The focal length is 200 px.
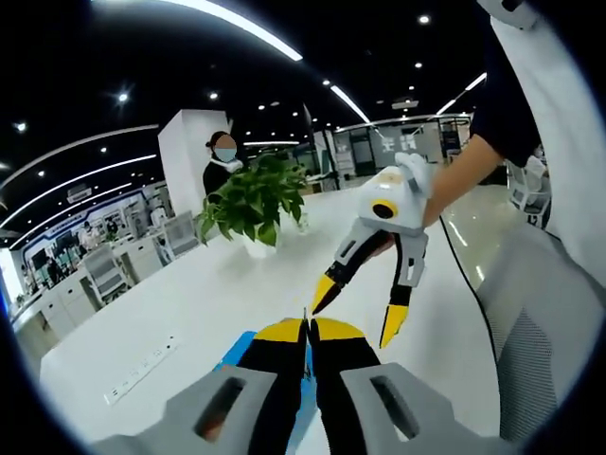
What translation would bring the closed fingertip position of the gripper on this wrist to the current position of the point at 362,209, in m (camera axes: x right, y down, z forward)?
(0.057, -0.078, 0.099)

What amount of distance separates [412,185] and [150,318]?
688mm

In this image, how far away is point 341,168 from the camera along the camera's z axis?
5.65 meters

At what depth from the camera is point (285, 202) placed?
587 millimetres

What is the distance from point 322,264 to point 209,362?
38.4cm

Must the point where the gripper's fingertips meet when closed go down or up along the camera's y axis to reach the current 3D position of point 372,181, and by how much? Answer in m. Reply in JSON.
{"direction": "up", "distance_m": 0.105}

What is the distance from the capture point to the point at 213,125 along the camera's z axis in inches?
116.46

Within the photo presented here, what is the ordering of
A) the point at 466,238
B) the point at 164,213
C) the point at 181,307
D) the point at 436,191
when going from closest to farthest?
1. the point at 436,191
2. the point at 181,307
3. the point at 466,238
4. the point at 164,213

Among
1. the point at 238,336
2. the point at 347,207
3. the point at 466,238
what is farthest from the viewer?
the point at 466,238

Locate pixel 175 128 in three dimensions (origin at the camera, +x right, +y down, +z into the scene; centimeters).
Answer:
(-220.4, -166.9, 251.6)

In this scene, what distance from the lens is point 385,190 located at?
180mm

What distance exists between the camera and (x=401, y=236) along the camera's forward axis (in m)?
0.21

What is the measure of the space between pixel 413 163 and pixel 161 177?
621.4 centimetres

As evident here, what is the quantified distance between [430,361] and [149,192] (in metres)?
6.15

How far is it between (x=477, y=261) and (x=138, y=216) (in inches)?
180.67

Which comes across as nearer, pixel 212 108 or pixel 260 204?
pixel 260 204

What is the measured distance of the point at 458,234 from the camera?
6.946 ft

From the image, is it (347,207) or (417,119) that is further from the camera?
(417,119)

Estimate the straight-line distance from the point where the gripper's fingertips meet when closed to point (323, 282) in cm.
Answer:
11.6

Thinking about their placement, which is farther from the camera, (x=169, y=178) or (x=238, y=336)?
(x=169, y=178)

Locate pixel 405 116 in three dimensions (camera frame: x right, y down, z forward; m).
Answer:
(2.911, -3.298, 4.711)

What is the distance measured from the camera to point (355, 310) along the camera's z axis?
0.35 meters

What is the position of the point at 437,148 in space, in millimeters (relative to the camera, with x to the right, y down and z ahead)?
(3809, -2316, 4578)

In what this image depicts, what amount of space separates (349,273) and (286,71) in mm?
3629

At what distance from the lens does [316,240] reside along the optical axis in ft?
2.41

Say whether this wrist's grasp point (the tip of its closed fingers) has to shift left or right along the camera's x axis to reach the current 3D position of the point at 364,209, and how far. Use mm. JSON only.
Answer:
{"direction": "right", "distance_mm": 58}

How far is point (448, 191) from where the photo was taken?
223 millimetres
